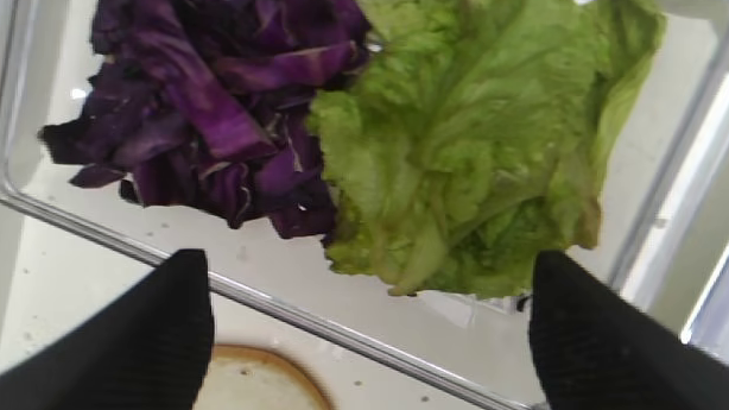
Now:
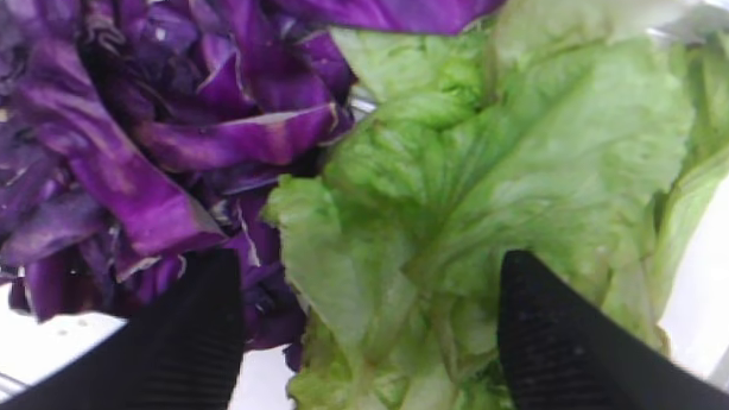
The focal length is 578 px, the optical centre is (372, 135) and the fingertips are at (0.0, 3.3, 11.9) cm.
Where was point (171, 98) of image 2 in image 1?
[236, 39]
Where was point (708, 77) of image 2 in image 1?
[624, 19]
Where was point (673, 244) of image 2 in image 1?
[604, 140]
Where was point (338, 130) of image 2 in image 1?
[358, 62]
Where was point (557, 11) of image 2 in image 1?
out of view
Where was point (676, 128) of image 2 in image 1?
[584, 42]
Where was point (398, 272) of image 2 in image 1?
[403, 162]
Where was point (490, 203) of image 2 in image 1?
[464, 99]
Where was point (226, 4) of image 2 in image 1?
out of view
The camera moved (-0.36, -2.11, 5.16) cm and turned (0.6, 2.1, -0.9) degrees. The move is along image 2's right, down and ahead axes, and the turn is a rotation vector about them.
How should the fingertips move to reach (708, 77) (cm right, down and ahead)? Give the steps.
Same point in image 1: (624, 19)
Lens distortion: small
Corrected for the turn = (624, 19) rotated by (-0.6, -2.1, 0.9) degrees = (600, 31)
Parallax in x = 600 − 708 = -108 px
Pixels from centre = 600 − 372 = 228 px
Depth = (focal length × move right − pixels from centre × move ahead) ÷ parallax = (578 × (-0.36) − 228 × 5.16) ÷ (-108) = (-208.08 − 1176.48) ÷ (-108) = -1384.56 ÷ (-108) = 12.8 cm
Right of the camera = (x − centre x) × depth ÷ focal length = (708 − 372) × 12.8 ÷ 578 = 7.4 cm
Down from the camera = (y − centre y) × depth ÷ focal length = (77 − 135) × 12.8 ÷ 578 = -1.3 cm
From the fingertips = (right, down, depth) − fingertips = (7.4, -1.3, 12.8) − (0.0, 3.3, 11.9) = (7.4, -4.6, 0.9) cm
If I closed now, would that point be between the fingertips? no
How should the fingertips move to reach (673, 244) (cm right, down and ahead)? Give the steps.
Same point in image 1: (604, 140)
Lens distortion: small
Corrected for the turn = (604, 140) rotated by (-0.6, -2.1, 0.9) degrees = (580, 149)
Parallax in y = 149 − 244 = -95 px
Pixels from centre = 149 − 135 = 14 px
Depth = (focal length × move down − pixels from centre × move ahead) ÷ parallax = (578 × (-2.11) − 14 × 5.16) ÷ (-95) = (-1219.58 − 72.24) ÷ (-95) = -1291.82 ÷ (-95) = 13.6 cm
Right of the camera = (x − centre x) × depth ÷ focal length = (673 − 372) × 13.6 ÷ 578 = 7.1 cm
Down from the camera = (y − centre y) × depth ÷ focal length = (244 − 135) × 13.6 ÷ 578 = 2.6 cm
From the fingertips = (right, down, depth) − fingertips = (7.1, 2.6, 13.6) − (0.0, 3.3, 11.9) = (7.1, -0.7, 1.7) cm
If I closed now, would that point be between the fingertips? no
